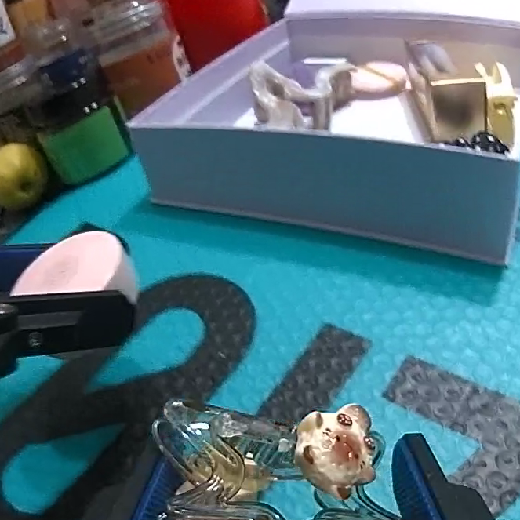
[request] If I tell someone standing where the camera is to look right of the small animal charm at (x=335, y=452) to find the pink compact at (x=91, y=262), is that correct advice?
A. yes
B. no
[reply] B.
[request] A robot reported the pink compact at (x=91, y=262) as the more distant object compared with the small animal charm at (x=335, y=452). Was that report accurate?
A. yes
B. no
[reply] A.
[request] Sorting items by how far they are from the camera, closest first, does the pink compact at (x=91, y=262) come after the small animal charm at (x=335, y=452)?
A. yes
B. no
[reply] A.
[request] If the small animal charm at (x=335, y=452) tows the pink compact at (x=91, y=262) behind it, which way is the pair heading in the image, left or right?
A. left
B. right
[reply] B.
